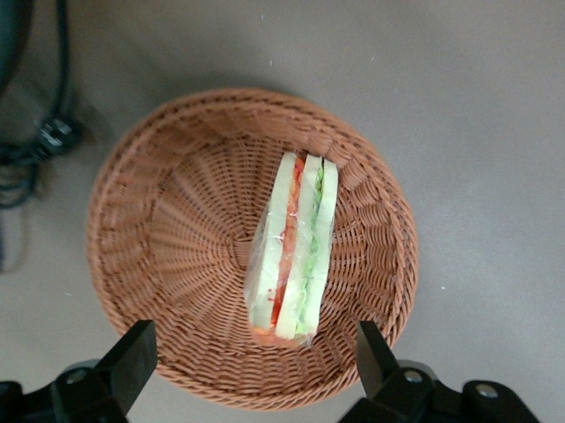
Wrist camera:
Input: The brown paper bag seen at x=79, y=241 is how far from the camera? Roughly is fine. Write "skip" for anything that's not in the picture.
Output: skip
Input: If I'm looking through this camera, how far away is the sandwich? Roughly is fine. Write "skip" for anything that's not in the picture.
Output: 24 cm
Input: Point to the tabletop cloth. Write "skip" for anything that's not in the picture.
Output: skip
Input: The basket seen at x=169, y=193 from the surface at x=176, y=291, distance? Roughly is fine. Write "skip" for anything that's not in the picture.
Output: 10 cm
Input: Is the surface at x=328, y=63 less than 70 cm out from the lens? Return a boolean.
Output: True
